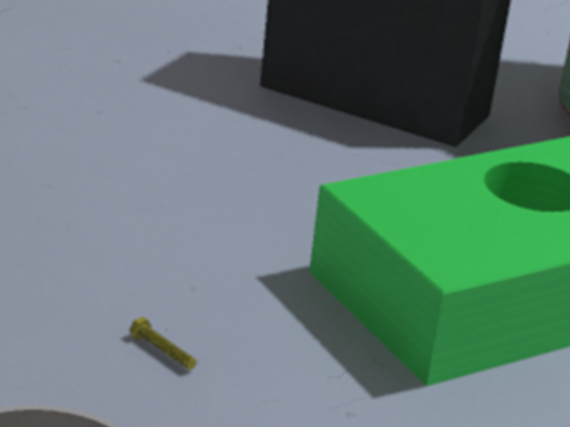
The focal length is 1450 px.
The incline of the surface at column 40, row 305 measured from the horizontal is 0°.
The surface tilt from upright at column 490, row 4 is 1°.
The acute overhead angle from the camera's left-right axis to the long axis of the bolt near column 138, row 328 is 45°.
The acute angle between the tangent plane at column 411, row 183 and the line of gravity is 90°.
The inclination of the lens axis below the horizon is 29°.
